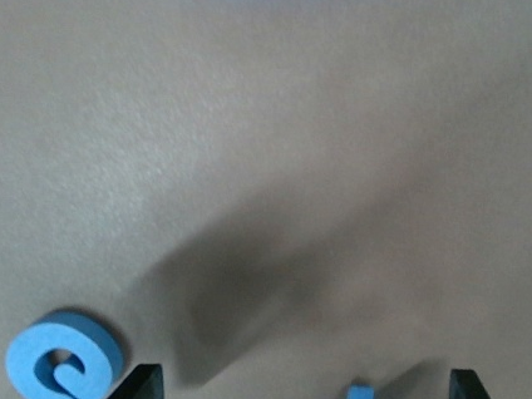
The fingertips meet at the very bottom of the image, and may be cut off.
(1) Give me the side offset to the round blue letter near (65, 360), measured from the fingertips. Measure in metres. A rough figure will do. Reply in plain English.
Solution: Roughly 0.07 metres to the left for the round blue letter near (65, 360).
